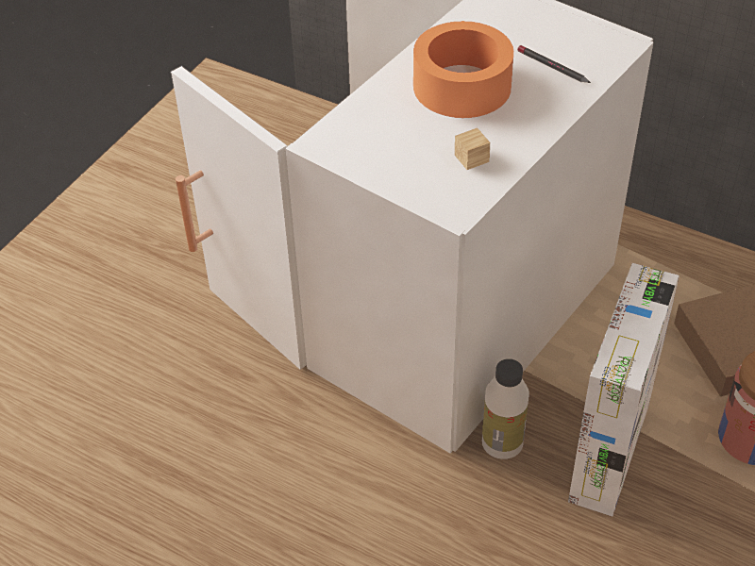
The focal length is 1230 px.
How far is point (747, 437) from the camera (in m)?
1.40
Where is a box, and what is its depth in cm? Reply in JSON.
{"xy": [621, 388], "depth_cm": 123.3}
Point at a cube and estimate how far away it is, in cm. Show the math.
Location: (472, 148)
Edges: (454, 155), (489, 142)
Size in the image = √((489 - 454)² + (155 - 142)²) = 37 px
Physical size ≈ 3.9 cm
Distance from the camera = focal length · physical size / size in the image = 1230 · 3.9 / 37 = 129.6 cm
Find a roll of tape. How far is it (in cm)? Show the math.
Location: (468, 52)
Edges: (413, 69), (511, 69)
Size in the image = 511 - 413 = 98 px
Physical size ≈ 10.3 cm
Distance from the camera = focal length · physical size / size in the image = 1230 · 10.3 / 98 = 129.3 cm
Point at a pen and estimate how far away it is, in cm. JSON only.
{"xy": [552, 64], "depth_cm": 135.8}
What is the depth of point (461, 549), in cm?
137.2
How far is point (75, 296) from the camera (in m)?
1.64
